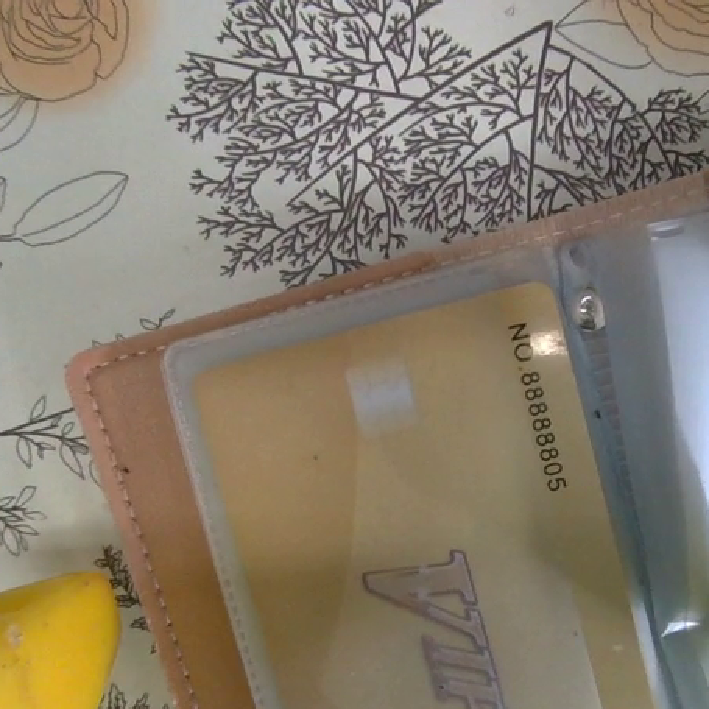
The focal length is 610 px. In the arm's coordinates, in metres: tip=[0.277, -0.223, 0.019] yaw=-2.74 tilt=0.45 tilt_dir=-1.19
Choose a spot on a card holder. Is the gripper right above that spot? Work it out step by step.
Card holder: pixel (120, 468)
Spot straight below the gripper: (417, 597)
Error right in the image ~ -0.048 m
Error up in the image ~ 0.020 m
Image right, in the arm's axes = (cos(yaw), sin(yaw)) = (cos(-2.74), sin(-2.74)) = (-0.920, -0.391)
Image up, in the arm's axes = (-sin(yaw), cos(yaw)) = (0.391, -0.920)
Move = error right * image right + error up * image up = -0.048 * (-0.920, -0.391) + 0.020 * (0.391, -0.920) = (0.052, 0.000) m
Goal = tip + move = (0.277, -0.223) + (0.052, 0.000) = (0.329, -0.223) m
Distance to move = sqrt(0.052**2 + 0.000**2) = 0.052 m
Lined up (within 0.02 m)? 0.052 >= 0.02, so no
